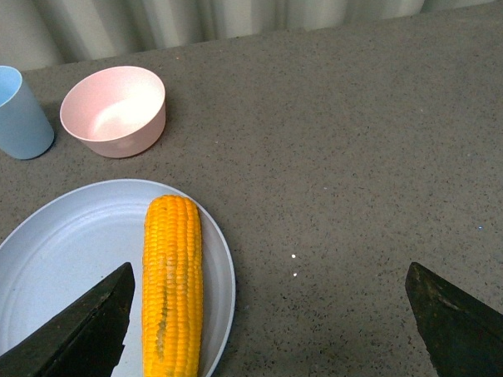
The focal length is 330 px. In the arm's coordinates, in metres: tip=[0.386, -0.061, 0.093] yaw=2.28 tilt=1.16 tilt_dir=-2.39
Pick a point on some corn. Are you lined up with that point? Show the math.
Corn: at (173, 284)
Where the gripper would land if lowered vertically: (272, 373)
Gap right in the image ≈ -0.070 m
Gap up in the image ≈ 0.052 m
Image right, in the arm's axes = (cos(yaw), sin(yaw)) = (cos(2.28), sin(2.28)) = (-0.651, 0.759)
Image up, in the arm's axes = (-sin(yaw), cos(yaw)) = (-0.759, -0.651)
Move = gap right · image right + gap up · image up = -0.070 · (-0.651, 0.759) + 0.052 · (-0.759, -0.651) = (0.006, -0.087) m
Goal = tip + move = (0.386, -0.061) + (0.006, -0.087) = (0.392, -0.148) m
Length of the move = √(0.006² + (-0.087)²) = 0.087 m
Lined up (within 0.02 m)? 0.087 ≥ 0.02, so no
